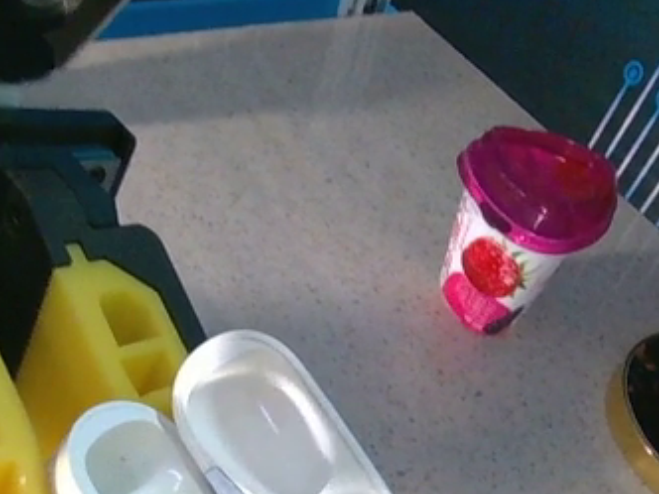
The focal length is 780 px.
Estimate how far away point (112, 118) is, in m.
0.170
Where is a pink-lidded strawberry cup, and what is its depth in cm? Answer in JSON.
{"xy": [536, 205], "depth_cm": 43.4}
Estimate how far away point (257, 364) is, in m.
0.121
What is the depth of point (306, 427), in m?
0.118
